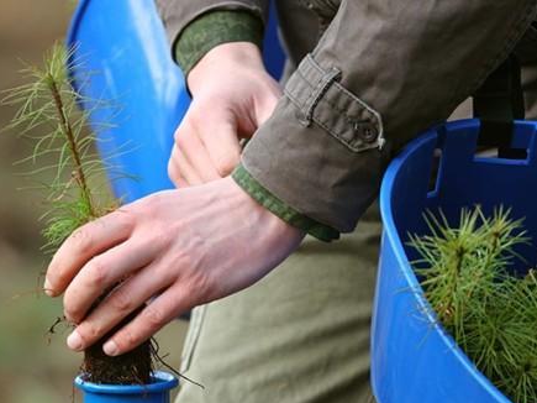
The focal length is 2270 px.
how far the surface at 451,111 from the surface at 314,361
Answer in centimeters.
About 40.3 cm
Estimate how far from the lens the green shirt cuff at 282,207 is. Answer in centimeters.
About 146.2 cm
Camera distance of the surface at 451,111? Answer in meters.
About 1.493 m
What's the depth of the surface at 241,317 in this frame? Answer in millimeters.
About 1863 mm
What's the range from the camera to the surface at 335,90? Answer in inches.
About 56.9 in
